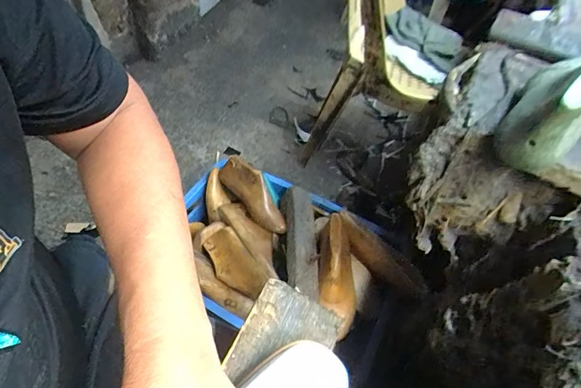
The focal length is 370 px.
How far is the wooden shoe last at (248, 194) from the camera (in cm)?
85.9
